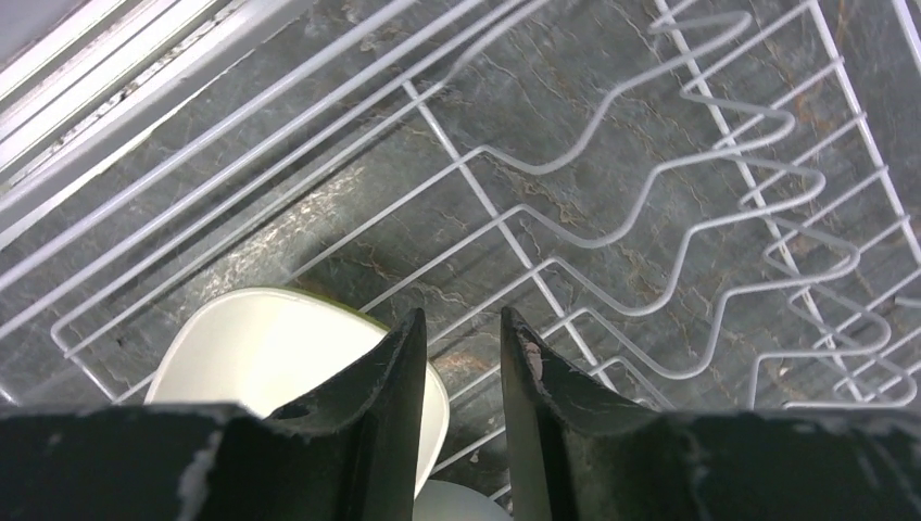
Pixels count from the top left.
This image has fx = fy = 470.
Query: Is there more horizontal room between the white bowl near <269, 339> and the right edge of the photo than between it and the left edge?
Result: Yes
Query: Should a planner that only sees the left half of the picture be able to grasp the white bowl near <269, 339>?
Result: Yes
